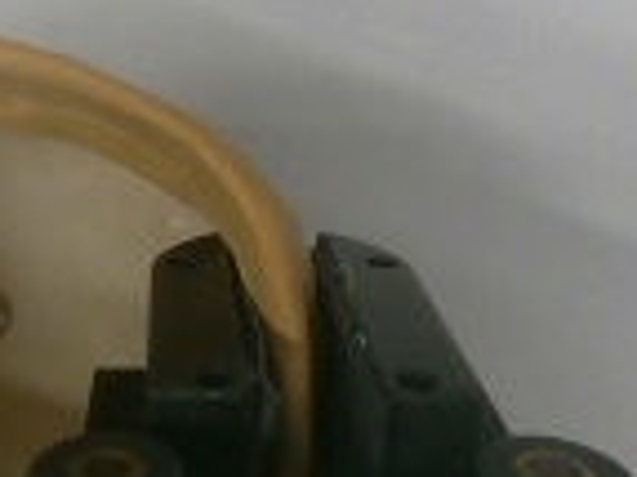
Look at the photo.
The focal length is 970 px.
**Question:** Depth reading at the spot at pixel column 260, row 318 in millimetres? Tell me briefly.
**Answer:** Roughly 93 millimetres.

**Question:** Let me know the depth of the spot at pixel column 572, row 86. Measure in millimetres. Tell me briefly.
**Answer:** 165 millimetres from the camera.

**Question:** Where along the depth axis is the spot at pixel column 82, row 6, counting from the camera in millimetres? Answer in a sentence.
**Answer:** I'd say 166 millimetres.

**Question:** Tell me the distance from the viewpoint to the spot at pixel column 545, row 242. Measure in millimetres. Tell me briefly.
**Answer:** 161 millimetres from the camera.

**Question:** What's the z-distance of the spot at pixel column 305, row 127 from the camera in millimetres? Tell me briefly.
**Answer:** 164 millimetres or so.

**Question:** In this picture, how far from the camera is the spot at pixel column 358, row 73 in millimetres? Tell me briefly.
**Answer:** 165 millimetres, roughly.

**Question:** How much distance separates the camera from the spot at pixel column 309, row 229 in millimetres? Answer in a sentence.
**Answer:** It's roughly 162 millimetres from the lens.

